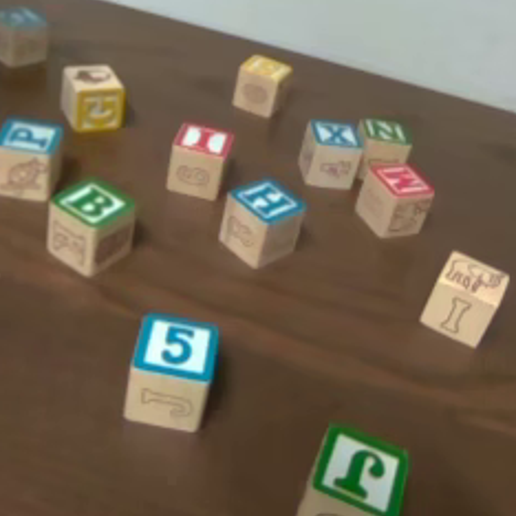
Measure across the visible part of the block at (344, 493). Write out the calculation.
Physical span ≈ 3.1 cm
Opposite edges: (310, 480), (398, 514)
Span in the image = √((398 − 310)² + (514 − 480)²) = 94 px
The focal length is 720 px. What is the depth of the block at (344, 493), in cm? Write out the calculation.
Depth = focal length × physical span / span in the image = 720 × 3.1 / 94 = 23.7 cm
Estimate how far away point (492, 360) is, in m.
0.34
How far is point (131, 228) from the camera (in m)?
0.35
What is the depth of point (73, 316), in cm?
31.8
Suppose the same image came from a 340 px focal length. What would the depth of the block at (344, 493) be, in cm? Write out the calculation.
Depth = focal length × physical span / span in the image = 340 × 3.1 / 94 = 11.2 cm
